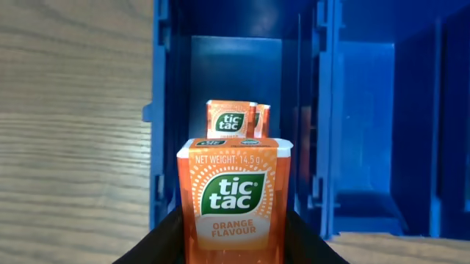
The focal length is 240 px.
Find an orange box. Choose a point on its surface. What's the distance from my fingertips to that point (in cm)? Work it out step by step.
Where the fingertips would meet: at (230, 220), depth ≈ 9.6 cm
Orange box: at (232, 169), depth ≈ 7.4 cm
Forward = object depth - fingertip depth = 7.4 - 9.6 = -2.2 cm
Right of the fingertips ≈ 0.1 cm
Down from the fingertips ≈ -2.4 cm
Distance = √(forward² + right² + down²) = √((-2.2)² + 0.1² + (-2.4)²) = 3.3 cm
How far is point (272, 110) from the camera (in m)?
0.21
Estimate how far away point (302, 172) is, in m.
0.15
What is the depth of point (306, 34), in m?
0.15
